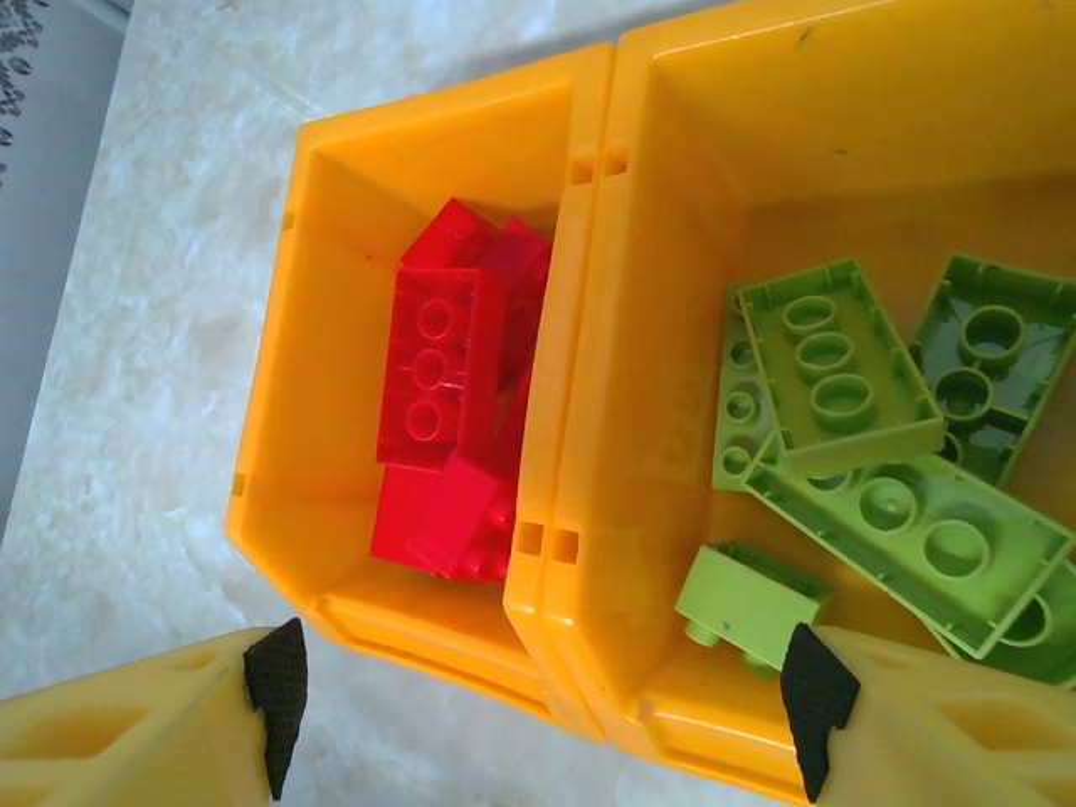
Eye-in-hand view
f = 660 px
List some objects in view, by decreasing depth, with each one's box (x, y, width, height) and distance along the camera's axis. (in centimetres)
red toy brick: [402, 198, 96, 71], 24.0 cm
red toy brick: [370, 466, 69, 107], 23.0 cm
red toy brick: [479, 217, 72, 165], 22.4 cm
red toy brick: [377, 269, 131, 200], 20.6 cm
orange plastic bin: [227, 45, 387, 691], 19.6 cm
green toy brick: [711, 286, 61, 203], 19.1 cm
red toy brick: [407, 456, 109, 126], 18.7 cm
orange plastic bin: [543, 0, 533, 800], 17.5 cm
green toy brick: [676, 543, 156, 128], 16.5 cm
green toy brick: [910, 256, 166, 230], 15.9 cm
green toy brick: [740, 261, 205, 216], 14.9 cm
green toy brick: [745, 440, 331, 219], 14.1 cm

